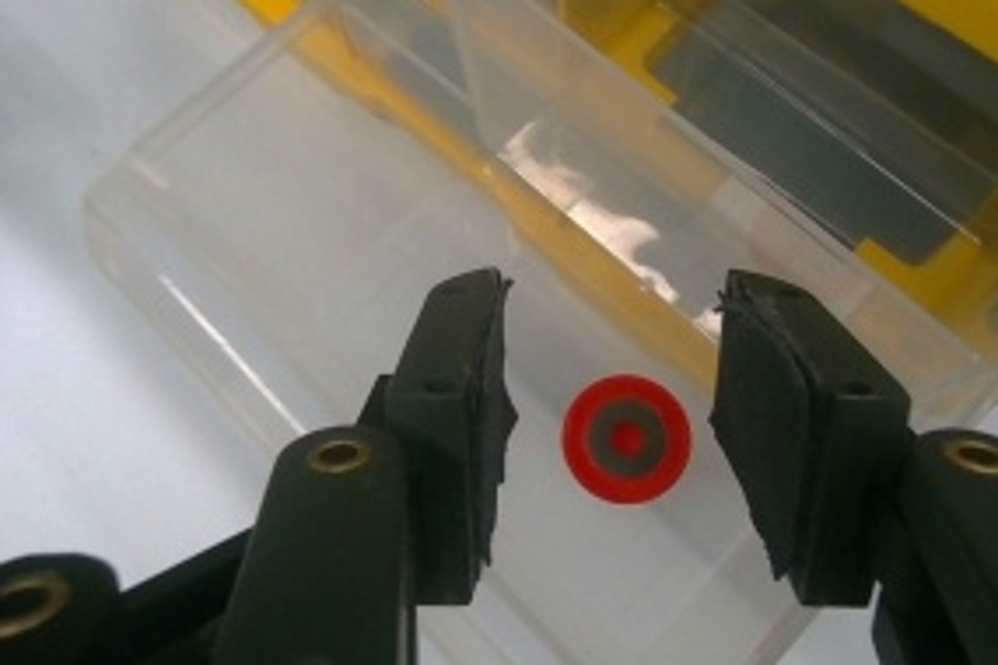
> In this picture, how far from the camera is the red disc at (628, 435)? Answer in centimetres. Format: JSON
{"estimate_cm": 17.4}
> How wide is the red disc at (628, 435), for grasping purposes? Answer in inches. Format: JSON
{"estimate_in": 1.1}
